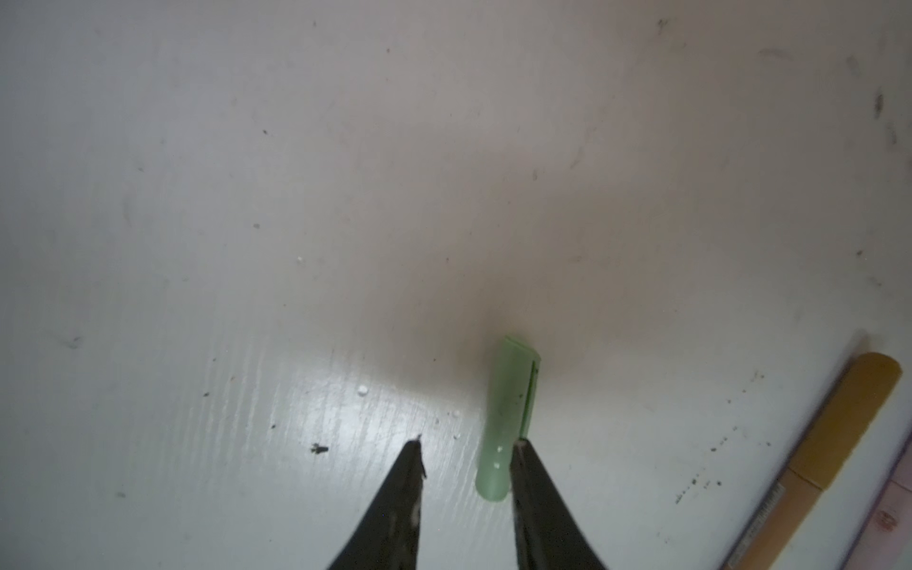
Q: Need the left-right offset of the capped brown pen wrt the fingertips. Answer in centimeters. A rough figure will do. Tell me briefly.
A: Estimate: 16cm right.
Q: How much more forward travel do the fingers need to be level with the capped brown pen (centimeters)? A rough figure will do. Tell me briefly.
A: 3cm more.
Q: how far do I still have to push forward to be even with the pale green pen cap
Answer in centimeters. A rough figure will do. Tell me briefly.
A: About 3cm, forward only.
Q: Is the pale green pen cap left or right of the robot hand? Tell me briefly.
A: Should be right.
